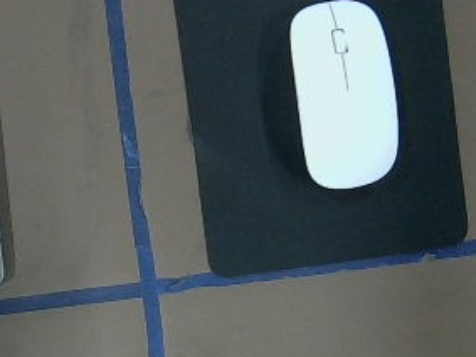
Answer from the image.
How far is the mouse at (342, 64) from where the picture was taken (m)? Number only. 0.465
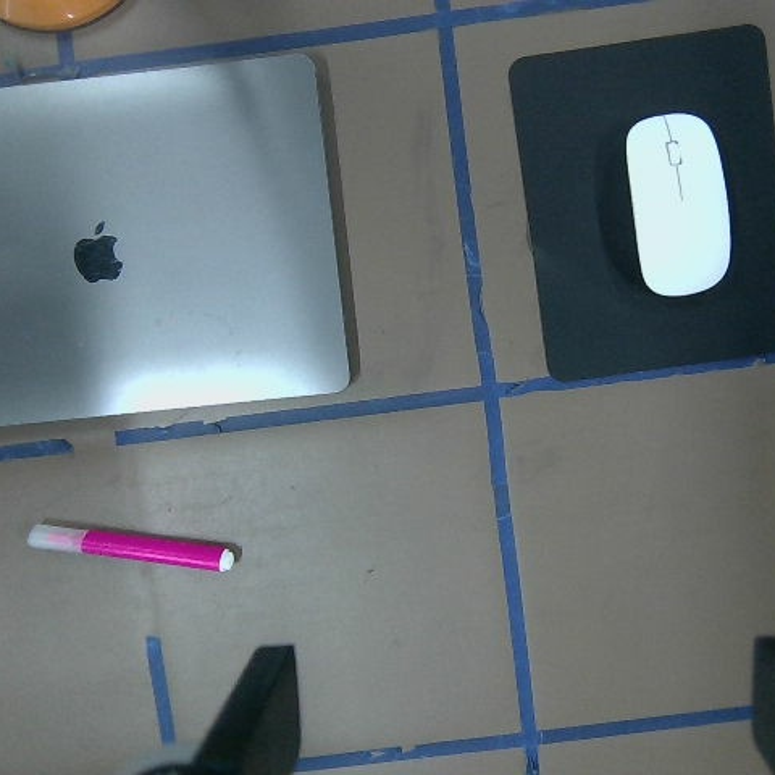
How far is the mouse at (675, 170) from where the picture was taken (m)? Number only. 0.462
